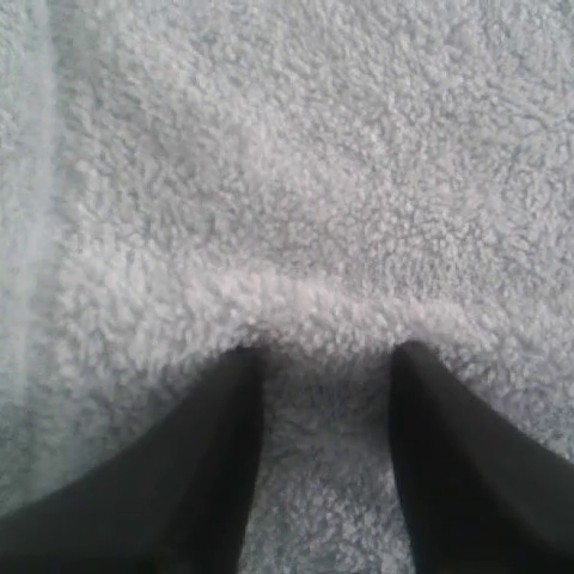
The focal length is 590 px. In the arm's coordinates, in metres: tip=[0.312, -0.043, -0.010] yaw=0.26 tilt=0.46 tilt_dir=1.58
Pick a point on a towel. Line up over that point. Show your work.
Towel: pixel (362, 179)
Going straight down, the gripper lands at: (332, 416)
Offset right in the picture ≈ 0.007 m
Offset up in the picture ≈ 0.050 m
Picture right, in the arm's axes = (cos(yaw), sin(yaw)) = (cos(0.26), sin(0.26)) = (0.966, 0.257)
Picture up, in the arm's axes = (-sin(yaw), cos(yaw)) = (-0.257, 0.966)
Move = offset right · picture right + offset up · picture up = 0.007 · (0.966, 0.257) + 0.050 · (-0.257, 0.966) = (-0.006, 0.050) m
New position = tip + move = (0.312, -0.043) + (-0.006, 0.050) = (0.306, 0.007) m
Length of the move = √((-0.006)² + 0.050²) = 0.050 m
Already lined up (within 0.02 m)? 0.050 ≥ 0.02, so no
